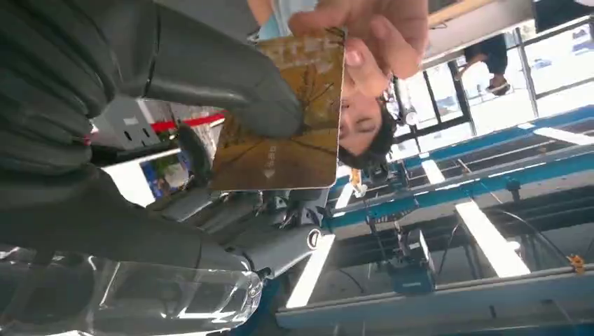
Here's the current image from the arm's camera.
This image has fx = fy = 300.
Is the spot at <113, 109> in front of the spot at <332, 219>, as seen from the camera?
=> Yes
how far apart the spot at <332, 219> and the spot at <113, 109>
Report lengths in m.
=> 4.16 m
